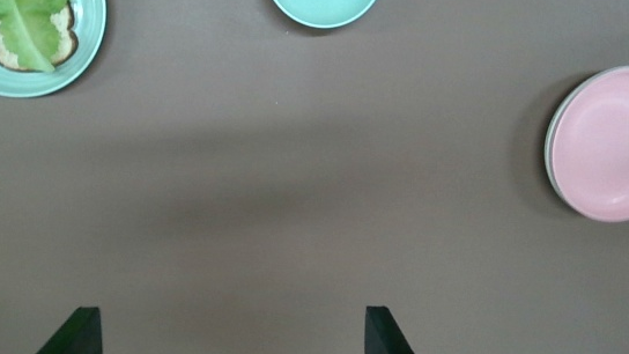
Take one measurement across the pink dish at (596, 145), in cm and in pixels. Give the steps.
Real span ≈ 18.1 cm
Edges: (586, 80), (586, 216)
Apparent span = 216 − 80 = 136 px
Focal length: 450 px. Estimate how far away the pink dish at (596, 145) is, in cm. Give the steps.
Distance from the camera = focal length × real span ÷ apparent span = 450 × 18.1 ÷ 136 = 59.9 cm
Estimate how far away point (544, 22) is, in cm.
55.9
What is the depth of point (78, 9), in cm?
51.0
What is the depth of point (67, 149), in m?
0.544
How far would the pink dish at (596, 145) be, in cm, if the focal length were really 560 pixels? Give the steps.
Distance from the camera = focal length × real span ÷ apparent span = 560 × 18.1 ÷ 136 = 74.5 cm
